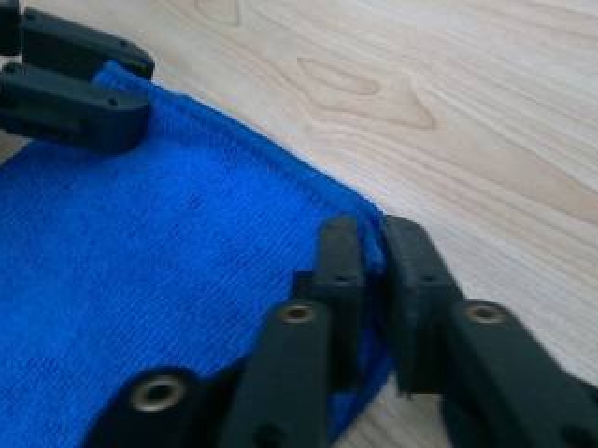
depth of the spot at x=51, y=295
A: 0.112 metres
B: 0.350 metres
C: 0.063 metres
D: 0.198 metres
A
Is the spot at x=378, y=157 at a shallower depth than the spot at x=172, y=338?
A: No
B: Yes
A
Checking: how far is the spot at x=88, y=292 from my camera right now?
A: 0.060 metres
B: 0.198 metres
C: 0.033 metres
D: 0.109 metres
D
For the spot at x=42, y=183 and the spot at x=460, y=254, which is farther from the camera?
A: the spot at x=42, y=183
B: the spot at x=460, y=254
A
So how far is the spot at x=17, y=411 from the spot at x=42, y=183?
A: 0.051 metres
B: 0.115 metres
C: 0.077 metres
C
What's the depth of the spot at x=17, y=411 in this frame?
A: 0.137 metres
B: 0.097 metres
B
